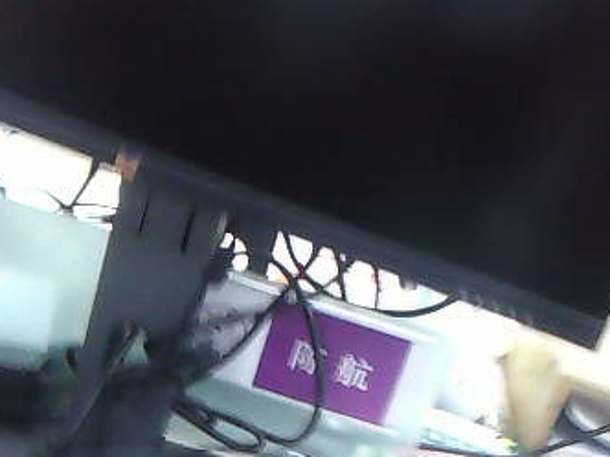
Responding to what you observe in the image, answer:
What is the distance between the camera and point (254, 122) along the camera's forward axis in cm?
44.5

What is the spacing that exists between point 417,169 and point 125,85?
6.32 inches

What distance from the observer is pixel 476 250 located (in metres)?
0.439

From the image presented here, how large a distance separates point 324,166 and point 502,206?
0.095m

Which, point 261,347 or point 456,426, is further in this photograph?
point 456,426

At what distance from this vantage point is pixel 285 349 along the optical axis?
25.30 inches

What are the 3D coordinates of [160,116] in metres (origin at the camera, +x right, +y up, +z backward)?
(-0.077, 0.059, -0.455)

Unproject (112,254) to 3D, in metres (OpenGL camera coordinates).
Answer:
(-0.129, -0.018, -0.565)

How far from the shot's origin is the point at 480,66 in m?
0.415

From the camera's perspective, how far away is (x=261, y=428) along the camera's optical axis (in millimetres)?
665

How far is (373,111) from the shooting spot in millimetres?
431

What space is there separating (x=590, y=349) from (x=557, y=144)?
0.369 ft

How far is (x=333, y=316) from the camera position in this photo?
63.4 centimetres

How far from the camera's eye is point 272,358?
64.6 centimetres

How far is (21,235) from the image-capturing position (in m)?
0.647

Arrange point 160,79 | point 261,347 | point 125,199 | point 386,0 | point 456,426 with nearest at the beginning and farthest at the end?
point 386,0, point 160,79, point 125,199, point 261,347, point 456,426

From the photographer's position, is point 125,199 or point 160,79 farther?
point 125,199

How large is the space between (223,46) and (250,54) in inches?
0.58

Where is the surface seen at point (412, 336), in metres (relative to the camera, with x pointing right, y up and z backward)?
(0.083, -0.084, -0.638)

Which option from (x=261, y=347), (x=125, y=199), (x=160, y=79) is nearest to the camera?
(x=160, y=79)

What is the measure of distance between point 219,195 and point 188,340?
0.165m

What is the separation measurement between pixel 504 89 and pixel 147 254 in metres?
0.264
